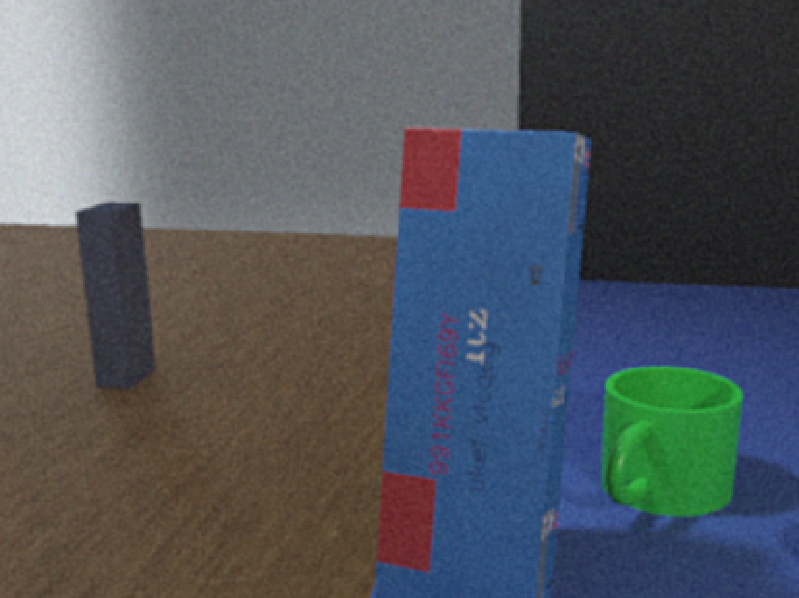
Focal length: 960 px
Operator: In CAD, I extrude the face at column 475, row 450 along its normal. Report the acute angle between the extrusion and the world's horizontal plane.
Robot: 11 degrees.
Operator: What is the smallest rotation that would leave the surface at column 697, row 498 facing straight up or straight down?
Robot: 89 degrees.
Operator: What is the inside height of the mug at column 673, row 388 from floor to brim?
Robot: 6 centimeters.
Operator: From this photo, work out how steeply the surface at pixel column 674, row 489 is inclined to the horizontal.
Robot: 89 degrees.
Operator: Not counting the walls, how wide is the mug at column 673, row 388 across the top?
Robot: 7 centimeters.
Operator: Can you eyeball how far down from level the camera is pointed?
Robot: 15 degrees.
